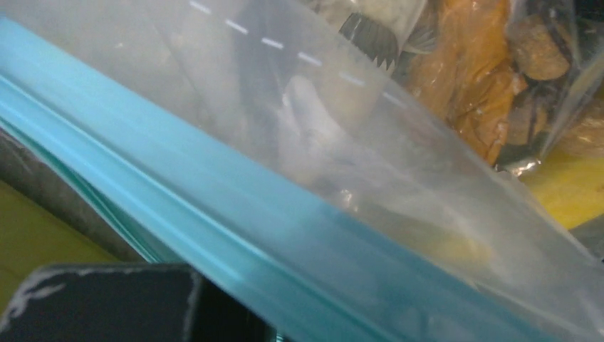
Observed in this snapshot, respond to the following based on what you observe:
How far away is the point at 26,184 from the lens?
198 millimetres

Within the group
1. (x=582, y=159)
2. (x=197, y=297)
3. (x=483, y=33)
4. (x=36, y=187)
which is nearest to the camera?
(x=197, y=297)

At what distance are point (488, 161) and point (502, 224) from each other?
0.127 ft

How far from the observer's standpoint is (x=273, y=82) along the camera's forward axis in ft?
0.53

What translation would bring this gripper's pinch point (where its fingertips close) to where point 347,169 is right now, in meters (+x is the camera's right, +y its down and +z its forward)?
(0.032, -0.020, 0.023)

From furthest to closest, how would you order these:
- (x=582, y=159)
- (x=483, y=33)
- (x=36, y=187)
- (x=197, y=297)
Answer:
(x=36, y=187) > (x=582, y=159) > (x=483, y=33) > (x=197, y=297)

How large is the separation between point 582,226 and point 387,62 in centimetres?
14.4

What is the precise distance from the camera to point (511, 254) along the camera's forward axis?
0.17 metres

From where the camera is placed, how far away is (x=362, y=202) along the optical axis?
17.5 centimetres

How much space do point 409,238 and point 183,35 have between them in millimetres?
161

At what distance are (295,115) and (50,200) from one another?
17.5cm

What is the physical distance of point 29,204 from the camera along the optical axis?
179mm

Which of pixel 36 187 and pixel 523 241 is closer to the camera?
pixel 523 241

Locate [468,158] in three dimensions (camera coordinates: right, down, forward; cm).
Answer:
(8.8, -0.8, 16.1)

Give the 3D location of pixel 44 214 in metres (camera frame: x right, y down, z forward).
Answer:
(-0.154, 0.025, 0.182)

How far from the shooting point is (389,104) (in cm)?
15.8

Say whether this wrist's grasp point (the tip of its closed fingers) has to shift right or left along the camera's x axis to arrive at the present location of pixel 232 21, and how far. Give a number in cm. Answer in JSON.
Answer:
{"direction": "left", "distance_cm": 2.7}

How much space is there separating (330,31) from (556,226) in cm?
16.4

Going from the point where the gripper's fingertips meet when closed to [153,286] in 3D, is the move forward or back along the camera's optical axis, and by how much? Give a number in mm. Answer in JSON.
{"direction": "back", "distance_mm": 117}

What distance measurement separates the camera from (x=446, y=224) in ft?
0.56

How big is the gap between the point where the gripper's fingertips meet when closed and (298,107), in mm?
54

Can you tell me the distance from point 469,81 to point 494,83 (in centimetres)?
1.1

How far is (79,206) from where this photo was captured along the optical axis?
0.667 ft

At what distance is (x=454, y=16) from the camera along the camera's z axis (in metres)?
0.14

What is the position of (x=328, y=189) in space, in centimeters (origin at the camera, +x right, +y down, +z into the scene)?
(1.6, 0.9, 17.5)

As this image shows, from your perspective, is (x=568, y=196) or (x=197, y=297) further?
(x=568, y=196)
